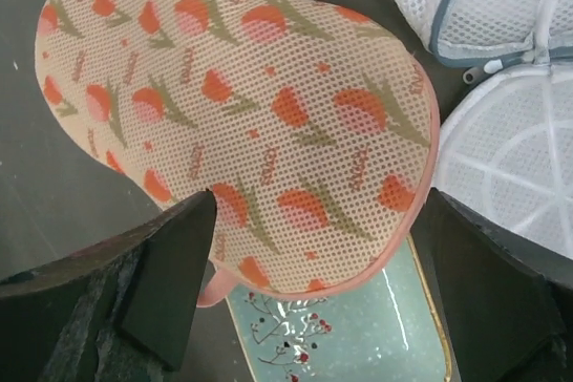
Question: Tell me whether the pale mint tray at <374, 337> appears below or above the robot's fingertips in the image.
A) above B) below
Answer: B) below

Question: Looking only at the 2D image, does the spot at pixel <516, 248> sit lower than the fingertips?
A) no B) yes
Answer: B) yes

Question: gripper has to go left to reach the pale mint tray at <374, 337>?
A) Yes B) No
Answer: B) No

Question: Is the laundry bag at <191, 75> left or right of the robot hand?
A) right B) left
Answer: B) left

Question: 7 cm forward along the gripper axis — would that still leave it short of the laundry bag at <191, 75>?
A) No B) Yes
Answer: B) Yes

